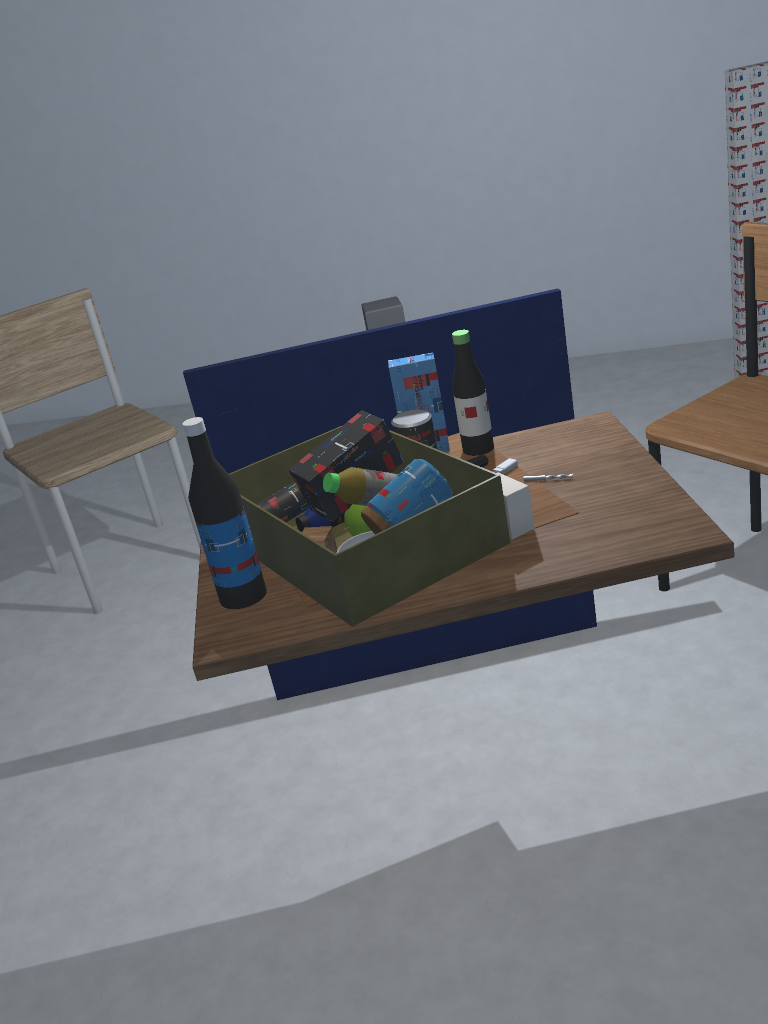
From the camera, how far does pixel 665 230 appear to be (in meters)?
4.028

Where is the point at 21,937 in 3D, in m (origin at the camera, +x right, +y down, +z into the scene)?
(-0.716, 0.841, 2.034)

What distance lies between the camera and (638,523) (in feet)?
5.245

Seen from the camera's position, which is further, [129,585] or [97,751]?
[129,585]

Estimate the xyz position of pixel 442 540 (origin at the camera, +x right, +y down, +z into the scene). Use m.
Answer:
(0.087, 0.042, 1.534)

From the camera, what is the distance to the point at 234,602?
1588 mm

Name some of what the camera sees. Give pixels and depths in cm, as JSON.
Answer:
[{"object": "bottle", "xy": [357, 484], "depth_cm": 159.2}]

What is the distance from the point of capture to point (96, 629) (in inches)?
120.10

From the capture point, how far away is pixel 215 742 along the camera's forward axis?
246.9 centimetres

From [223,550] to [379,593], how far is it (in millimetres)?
247

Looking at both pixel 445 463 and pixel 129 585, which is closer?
pixel 445 463

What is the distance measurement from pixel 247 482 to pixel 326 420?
52.4 centimetres

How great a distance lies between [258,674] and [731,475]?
1.571m

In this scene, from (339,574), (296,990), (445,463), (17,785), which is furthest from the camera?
(17,785)

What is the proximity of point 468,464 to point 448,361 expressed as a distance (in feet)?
2.222

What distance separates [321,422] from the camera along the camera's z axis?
89.33 inches

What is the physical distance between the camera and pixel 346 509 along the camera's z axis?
166.8 cm

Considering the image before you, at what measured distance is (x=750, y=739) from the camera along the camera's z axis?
2148 millimetres
